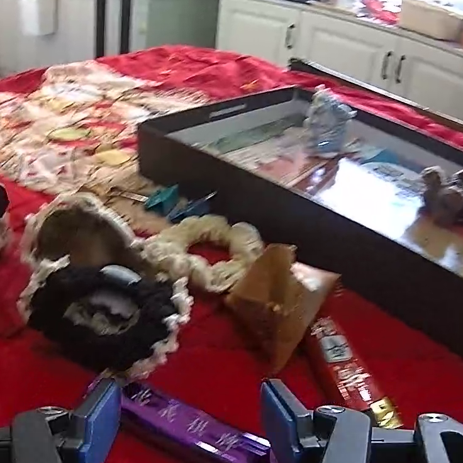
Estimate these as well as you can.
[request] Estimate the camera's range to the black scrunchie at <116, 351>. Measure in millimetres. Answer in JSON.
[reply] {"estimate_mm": 185}
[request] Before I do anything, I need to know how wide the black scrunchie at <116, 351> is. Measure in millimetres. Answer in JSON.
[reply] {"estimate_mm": 41}
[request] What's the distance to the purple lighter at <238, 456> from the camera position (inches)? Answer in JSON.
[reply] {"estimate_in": 6.3}
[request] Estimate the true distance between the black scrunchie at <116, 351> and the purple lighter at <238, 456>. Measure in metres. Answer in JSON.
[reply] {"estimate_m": 0.064}
